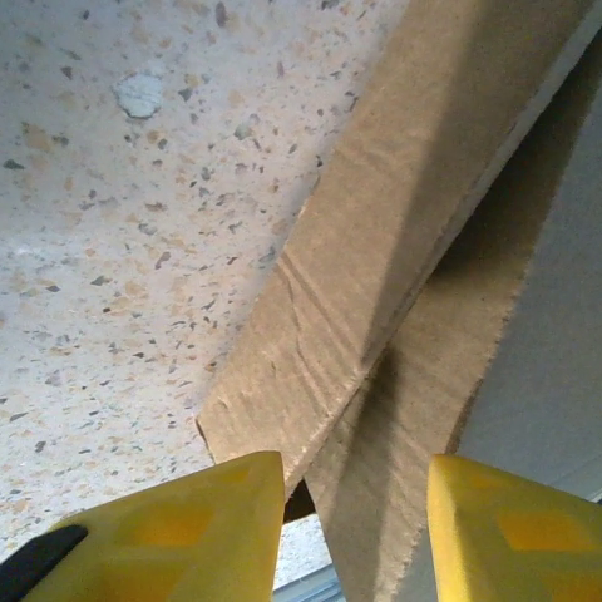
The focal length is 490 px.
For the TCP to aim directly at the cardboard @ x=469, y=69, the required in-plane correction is 2.1 cm right and 7.0 cm up.
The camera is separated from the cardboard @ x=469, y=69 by 9.1 cm.
